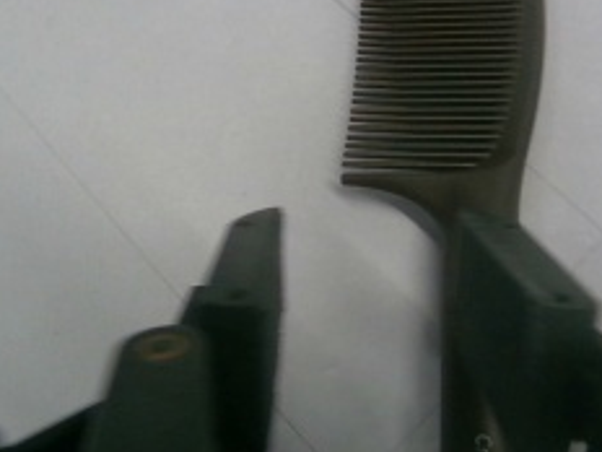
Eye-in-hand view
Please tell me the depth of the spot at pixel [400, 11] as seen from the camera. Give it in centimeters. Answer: Approx. 16.4 cm
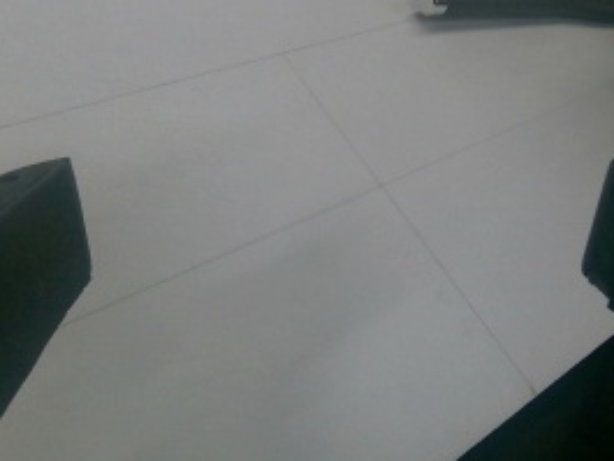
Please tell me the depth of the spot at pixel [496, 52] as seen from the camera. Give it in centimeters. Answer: Approx. 30.4 cm
